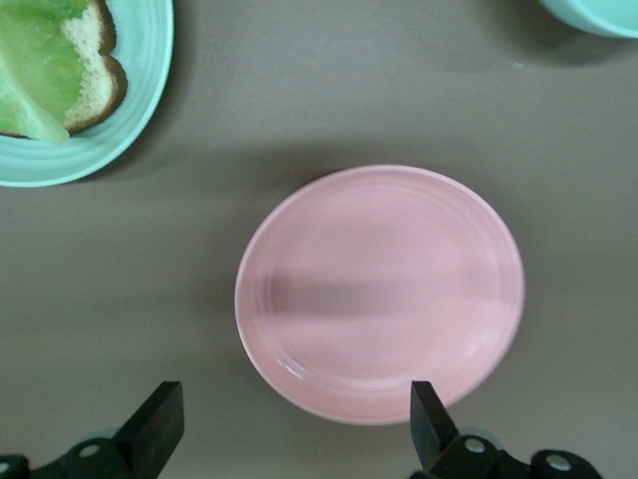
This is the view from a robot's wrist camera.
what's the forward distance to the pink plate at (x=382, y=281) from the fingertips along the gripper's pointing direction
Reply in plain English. It's 121 mm.
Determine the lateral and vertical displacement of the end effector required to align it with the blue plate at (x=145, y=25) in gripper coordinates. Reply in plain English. Go 91 mm left and 182 mm up.
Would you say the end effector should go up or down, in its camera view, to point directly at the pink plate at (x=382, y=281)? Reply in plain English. Direction: up.
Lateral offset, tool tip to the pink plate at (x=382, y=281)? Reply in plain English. Approximately 54 mm right.
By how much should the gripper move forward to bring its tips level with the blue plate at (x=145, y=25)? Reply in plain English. 71 mm.
